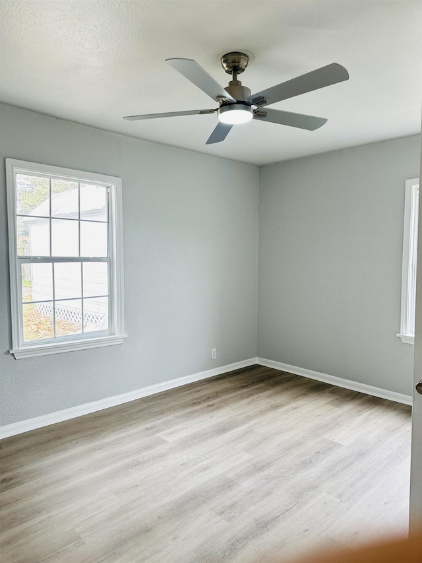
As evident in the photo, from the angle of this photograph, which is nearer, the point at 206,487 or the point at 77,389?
the point at 206,487

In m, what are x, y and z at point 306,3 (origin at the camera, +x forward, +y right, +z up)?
(1.72, 0.42, 1.24)

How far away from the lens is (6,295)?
302 centimetres

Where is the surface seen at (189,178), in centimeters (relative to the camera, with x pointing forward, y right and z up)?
(424, -24, 113)

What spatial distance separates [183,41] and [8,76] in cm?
120

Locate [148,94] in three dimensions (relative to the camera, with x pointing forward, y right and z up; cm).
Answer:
(269, -44, 130)

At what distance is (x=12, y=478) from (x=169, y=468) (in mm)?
1003

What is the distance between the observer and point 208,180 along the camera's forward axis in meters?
4.43

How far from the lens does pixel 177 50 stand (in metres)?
2.10

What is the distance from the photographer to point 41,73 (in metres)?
2.38

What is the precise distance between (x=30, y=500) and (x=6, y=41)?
2.55 meters

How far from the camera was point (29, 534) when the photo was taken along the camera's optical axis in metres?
2.00

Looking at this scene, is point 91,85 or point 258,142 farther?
point 258,142

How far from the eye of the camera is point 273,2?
5.62ft

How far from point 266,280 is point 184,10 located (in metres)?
3.60

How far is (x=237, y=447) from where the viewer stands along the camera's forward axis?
9.55ft

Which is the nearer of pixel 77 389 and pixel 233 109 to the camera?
pixel 233 109

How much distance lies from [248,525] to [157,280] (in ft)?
8.11

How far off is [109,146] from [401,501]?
351cm

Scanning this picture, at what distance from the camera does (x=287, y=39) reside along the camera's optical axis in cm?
202

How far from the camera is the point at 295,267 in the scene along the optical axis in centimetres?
469

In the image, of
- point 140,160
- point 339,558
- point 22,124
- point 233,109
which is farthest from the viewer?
point 140,160

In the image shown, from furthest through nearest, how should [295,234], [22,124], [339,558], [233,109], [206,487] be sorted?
[295,234] → [22,124] → [206,487] → [233,109] → [339,558]
